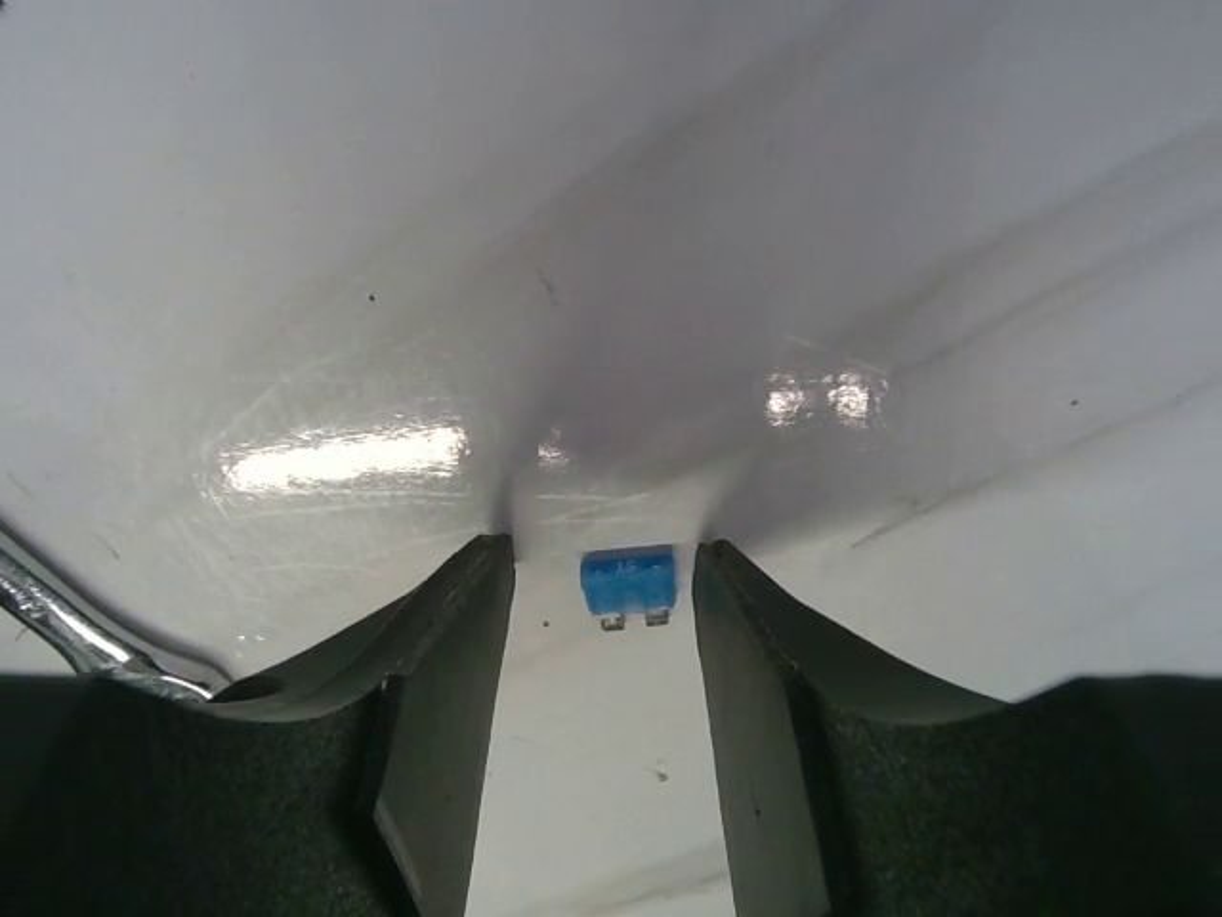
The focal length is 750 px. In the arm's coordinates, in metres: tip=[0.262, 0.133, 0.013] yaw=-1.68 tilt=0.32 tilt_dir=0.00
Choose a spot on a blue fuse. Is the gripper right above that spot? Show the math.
Blue fuse: at (625, 581)
Where the gripper would land: (589, 542)
Gap right in the image ≈ 0.007 m
Gap up in the image ≈ -0.007 m
Image right, in the arm's axes = (cos(yaw), sin(yaw)) = (cos(-1.68), sin(-1.68)) = (-0.109, -0.994)
Image up, in the arm's axes = (-sin(yaw), cos(yaw)) = (0.994, -0.109)
Move = gap right * image right + gap up * image up = 0.007 * (-0.109, -0.994) + (-0.007) * (0.994, -0.109) = (-0.008, -0.006) m
New position = tip + move = (0.262, 0.133) + (-0.008, -0.006) = (0.254, 0.127) m
Length of the move = sqrt((-0.008)^2 + (-0.006)^2) = 0.010 m
Lined up (within 0.02 m)? 0.010 < 0.02, so yes
